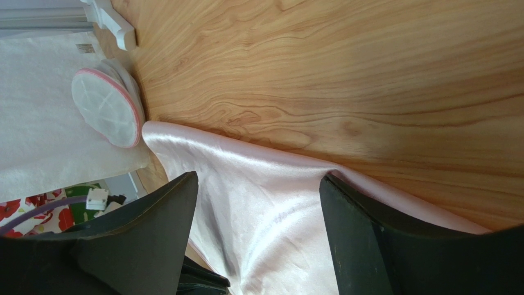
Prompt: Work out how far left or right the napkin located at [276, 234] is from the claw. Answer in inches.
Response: right 0.6

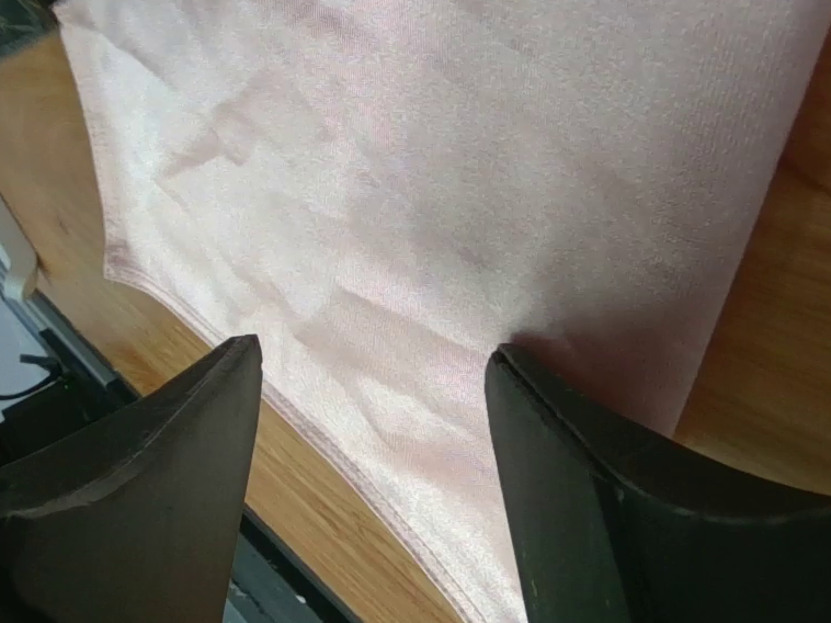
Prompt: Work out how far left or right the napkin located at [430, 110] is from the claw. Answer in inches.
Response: right 0.4

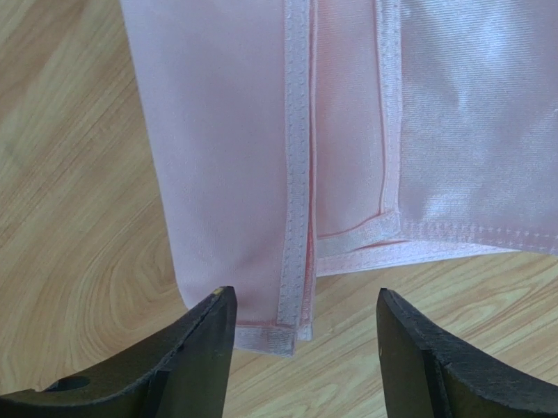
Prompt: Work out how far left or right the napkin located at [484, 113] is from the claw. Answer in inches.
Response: right 2.3

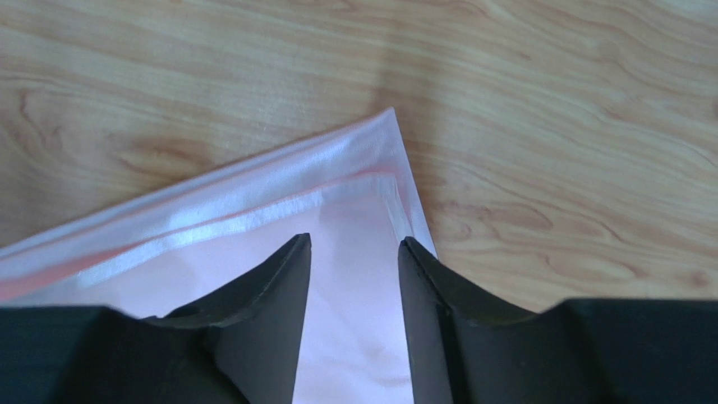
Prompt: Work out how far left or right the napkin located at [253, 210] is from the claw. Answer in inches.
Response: left 1.9

